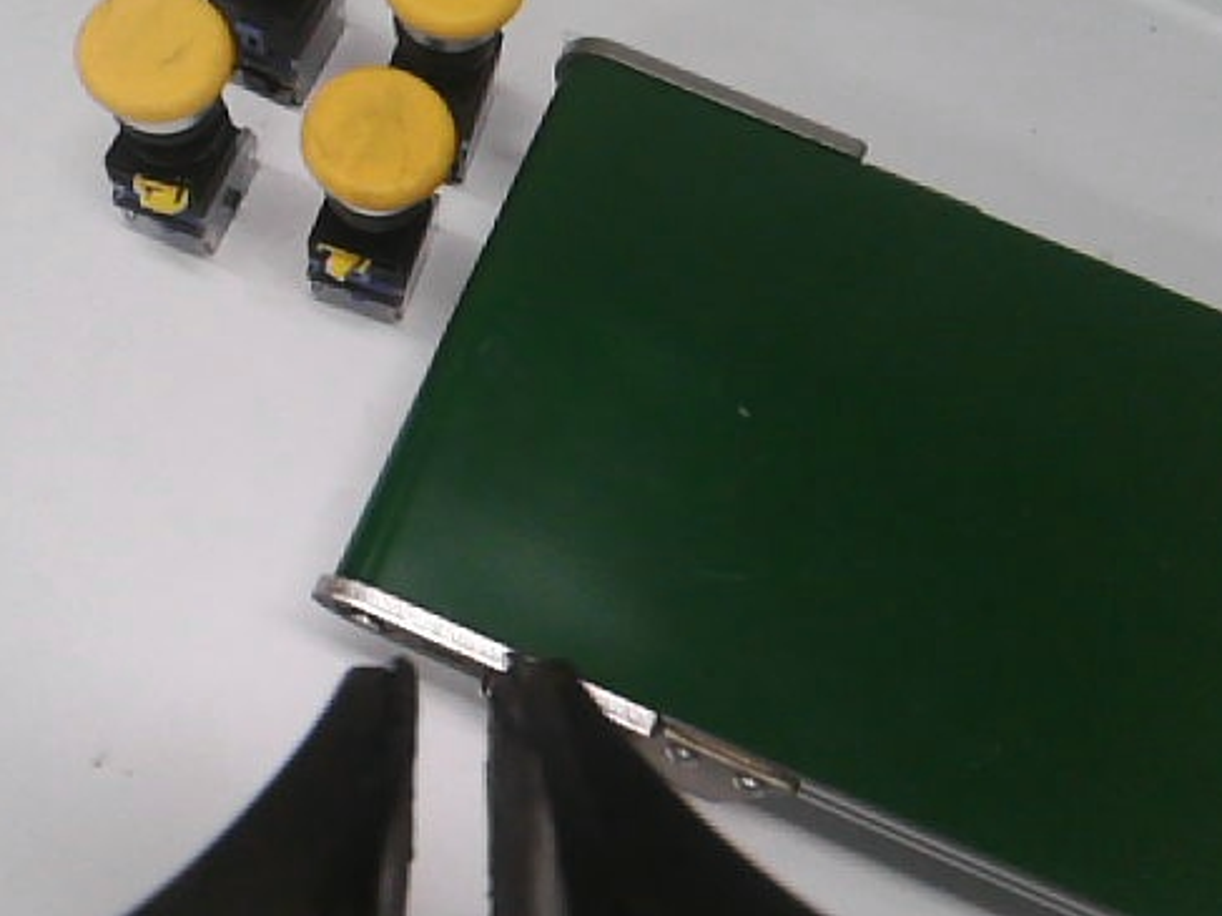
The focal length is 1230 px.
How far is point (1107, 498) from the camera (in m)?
0.299
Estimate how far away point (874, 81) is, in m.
0.404
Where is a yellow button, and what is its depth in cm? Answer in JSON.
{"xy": [380, 129], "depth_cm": 30.2}
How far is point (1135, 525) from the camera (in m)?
0.298
